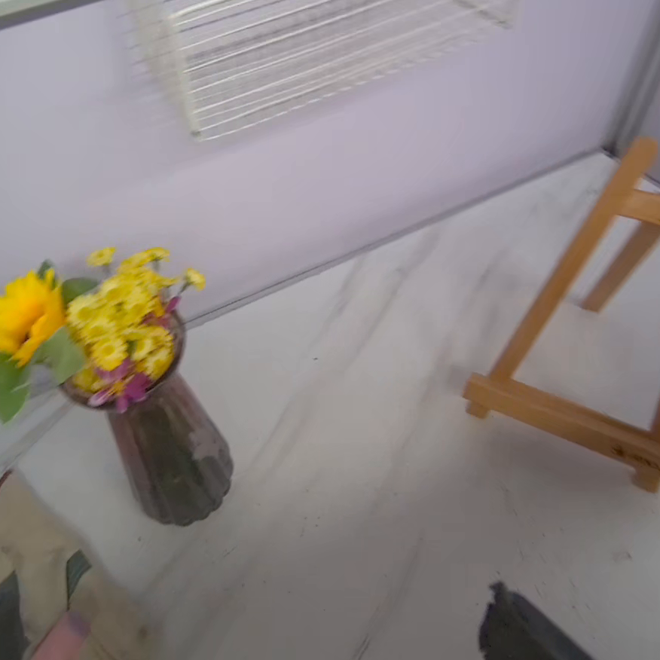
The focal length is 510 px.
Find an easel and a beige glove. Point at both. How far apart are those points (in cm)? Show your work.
Easel: pixel (626, 442), depth ≈ 44.6 cm
Beige glove: pixel (8, 539), depth ≈ 50.4 cm
Difference across the image ≈ 58.1 cm
Depth difference = 50.4 - 44.6 = 5.8 cm
Total distance = sqrt(difference across the image^2 + depth difference^2) = sqrt(58.1^2 + 5.8^2) = 58.4 cm
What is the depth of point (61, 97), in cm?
45.8
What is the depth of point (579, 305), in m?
0.618
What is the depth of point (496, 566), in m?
0.452
